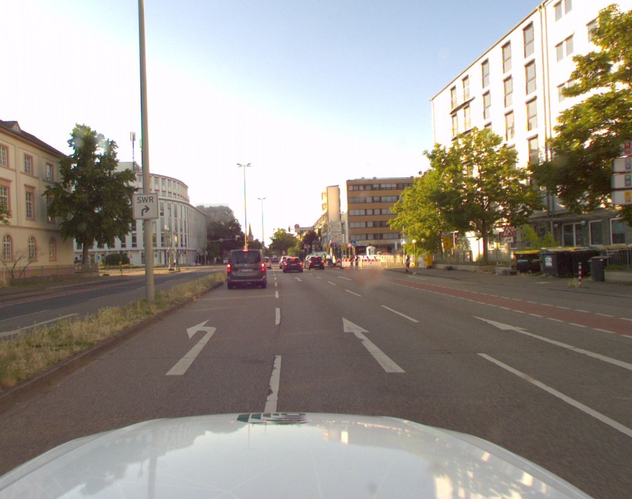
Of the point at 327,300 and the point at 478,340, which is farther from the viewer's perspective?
the point at 327,300

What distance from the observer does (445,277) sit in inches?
1112

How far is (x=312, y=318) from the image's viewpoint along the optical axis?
10.4 metres

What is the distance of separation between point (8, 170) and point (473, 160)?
37.5 meters

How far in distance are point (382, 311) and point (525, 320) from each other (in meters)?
3.28

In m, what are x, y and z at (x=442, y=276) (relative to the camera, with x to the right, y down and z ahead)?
(8.07, 1.77, 28.88)

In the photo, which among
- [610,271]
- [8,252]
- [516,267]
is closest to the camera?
[610,271]

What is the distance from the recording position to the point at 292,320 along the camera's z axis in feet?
33.3

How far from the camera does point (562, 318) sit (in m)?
10.3

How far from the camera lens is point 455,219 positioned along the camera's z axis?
1207 inches

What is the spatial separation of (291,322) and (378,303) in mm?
4336

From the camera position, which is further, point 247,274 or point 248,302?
point 247,274

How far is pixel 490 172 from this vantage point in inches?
1167

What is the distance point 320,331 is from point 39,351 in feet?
16.5

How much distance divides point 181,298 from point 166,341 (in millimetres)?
6253

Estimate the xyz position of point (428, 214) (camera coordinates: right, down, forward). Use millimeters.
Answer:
(9700, -3101, 39166)

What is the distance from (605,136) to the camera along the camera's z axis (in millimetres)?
19693

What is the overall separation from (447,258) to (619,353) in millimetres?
32446

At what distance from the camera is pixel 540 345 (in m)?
7.26

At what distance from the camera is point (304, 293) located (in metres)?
17.4

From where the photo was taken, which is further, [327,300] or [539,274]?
[539,274]

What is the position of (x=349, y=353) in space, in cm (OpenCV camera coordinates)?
(48, 162, 669)

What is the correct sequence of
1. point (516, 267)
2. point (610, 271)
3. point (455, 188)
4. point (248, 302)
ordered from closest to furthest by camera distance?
point (248, 302), point (610, 271), point (516, 267), point (455, 188)
